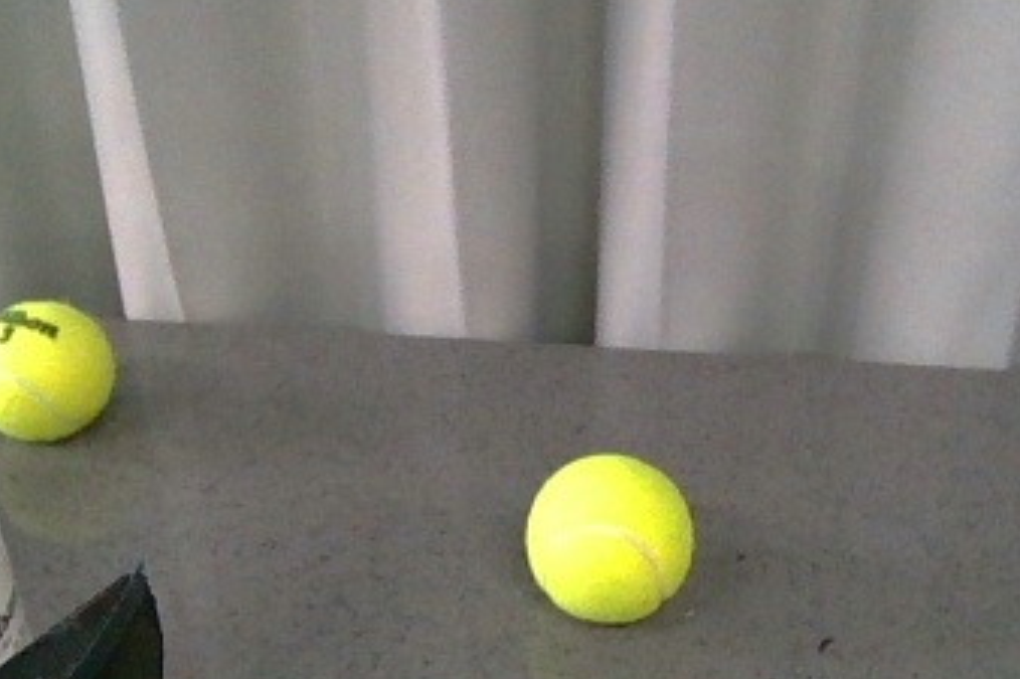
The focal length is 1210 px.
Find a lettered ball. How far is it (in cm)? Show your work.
Location: (37, 369)
Endpoints: (39, 303), (39, 442)
Span in pixels = 442 - 303 = 139 px
Real span ≈ 6.8 cm
Depth = focal length * real span / span in pixels = 1210 * 6.8 / 139 = 59.2 cm
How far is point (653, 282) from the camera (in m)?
0.668
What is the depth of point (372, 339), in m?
0.705
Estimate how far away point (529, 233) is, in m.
0.681
